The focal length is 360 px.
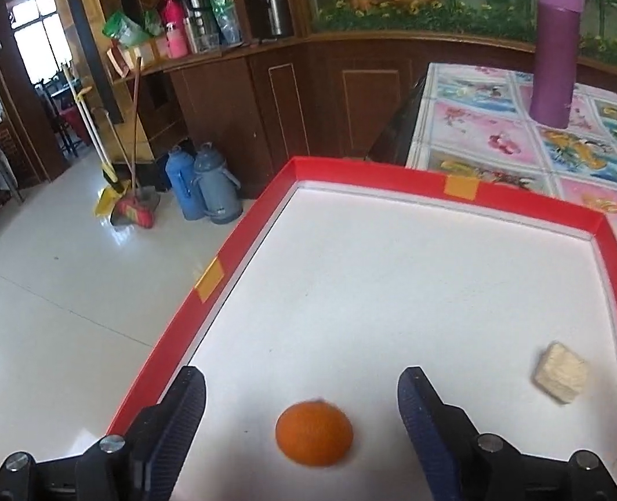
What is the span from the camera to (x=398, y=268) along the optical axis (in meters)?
0.22

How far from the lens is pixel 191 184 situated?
5.229 ft

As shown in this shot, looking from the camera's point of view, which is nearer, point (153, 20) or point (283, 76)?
point (283, 76)

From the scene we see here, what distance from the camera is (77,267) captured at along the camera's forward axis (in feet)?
5.42

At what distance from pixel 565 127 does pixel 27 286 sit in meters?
2.39

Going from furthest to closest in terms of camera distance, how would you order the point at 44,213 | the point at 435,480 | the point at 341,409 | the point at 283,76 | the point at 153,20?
the point at 44,213 → the point at 153,20 → the point at 283,76 → the point at 341,409 → the point at 435,480

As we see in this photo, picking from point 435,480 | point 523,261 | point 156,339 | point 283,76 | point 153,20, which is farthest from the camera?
point 153,20

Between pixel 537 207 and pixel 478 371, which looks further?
pixel 537 207

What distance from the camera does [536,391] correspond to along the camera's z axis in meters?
0.15

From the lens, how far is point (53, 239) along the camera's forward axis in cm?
194.8

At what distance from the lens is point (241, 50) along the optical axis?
1.28 meters

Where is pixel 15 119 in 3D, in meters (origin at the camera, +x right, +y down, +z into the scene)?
(-2.708, -1.305, 2.344)

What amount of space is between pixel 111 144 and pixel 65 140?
1817mm

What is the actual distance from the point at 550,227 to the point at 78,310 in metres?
1.74

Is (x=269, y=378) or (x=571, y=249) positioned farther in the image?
(x=571, y=249)

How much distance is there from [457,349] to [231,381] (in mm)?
122

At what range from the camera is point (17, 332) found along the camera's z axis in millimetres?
1352

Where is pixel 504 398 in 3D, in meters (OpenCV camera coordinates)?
(0.100, 0.073, 0.150)

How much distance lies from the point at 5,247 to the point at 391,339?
3.05 metres

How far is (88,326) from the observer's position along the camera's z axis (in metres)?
1.32

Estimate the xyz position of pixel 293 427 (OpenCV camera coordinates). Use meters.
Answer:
(-0.006, 0.075, 0.139)

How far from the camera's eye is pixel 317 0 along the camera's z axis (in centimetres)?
121.3

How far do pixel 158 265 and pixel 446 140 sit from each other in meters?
1.46
